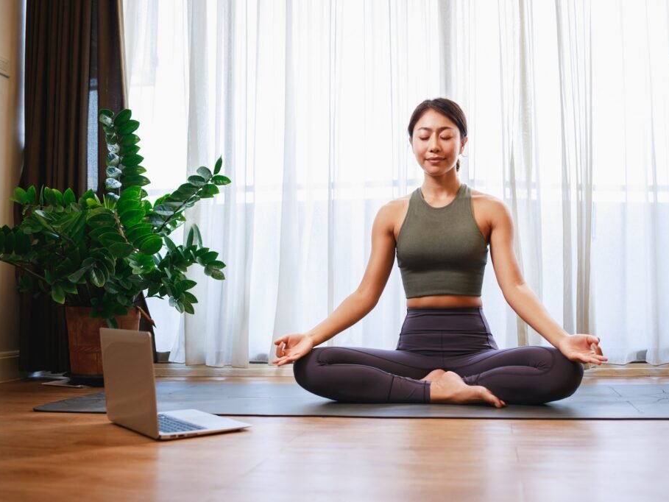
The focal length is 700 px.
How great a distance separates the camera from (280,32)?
3.23 m

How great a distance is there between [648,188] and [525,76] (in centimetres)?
70

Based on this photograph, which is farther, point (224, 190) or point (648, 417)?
point (224, 190)

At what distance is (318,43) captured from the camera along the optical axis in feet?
10.5

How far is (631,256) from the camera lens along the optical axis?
2.95 meters

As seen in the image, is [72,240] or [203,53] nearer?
[72,240]

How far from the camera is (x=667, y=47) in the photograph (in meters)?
2.95

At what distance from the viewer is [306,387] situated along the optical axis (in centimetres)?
213

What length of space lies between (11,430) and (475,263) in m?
1.45

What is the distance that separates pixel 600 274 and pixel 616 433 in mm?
1428

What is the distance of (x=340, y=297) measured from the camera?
308 cm

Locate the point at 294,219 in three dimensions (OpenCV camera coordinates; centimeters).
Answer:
(-18, -14, 313)

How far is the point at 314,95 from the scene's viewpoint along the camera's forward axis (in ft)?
10.4

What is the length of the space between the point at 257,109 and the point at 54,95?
3.10 feet

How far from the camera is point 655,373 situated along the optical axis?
2836 millimetres

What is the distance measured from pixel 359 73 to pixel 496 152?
2.33 ft

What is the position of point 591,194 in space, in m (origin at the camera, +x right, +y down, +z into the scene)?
(1.08, -0.24, 2.91)

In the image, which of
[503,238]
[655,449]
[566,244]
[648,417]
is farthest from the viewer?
[566,244]

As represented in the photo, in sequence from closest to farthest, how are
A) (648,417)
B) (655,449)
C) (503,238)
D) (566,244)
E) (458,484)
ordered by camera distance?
(458,484), (655,449), (648,417), (503,238), (566,244)

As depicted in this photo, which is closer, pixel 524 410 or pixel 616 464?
pixel 616 464

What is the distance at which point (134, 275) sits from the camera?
279cm

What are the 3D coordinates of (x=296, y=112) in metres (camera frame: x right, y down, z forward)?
(-0.17, -0.63, 3.18)

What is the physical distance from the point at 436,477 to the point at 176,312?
2236 mm
